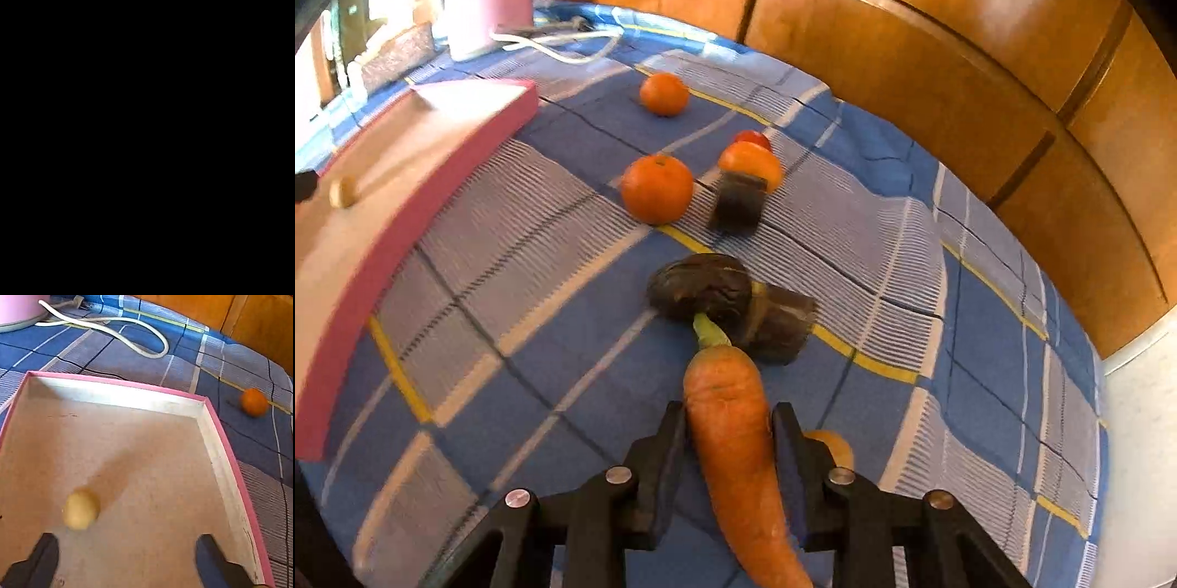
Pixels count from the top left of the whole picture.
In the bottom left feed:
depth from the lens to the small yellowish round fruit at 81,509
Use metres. 0.165 m
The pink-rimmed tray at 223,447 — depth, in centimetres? 22.8 cm
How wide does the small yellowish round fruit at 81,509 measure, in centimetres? 2.3 cm
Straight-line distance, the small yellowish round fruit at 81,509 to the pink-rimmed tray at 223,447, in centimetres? 13.9 cm
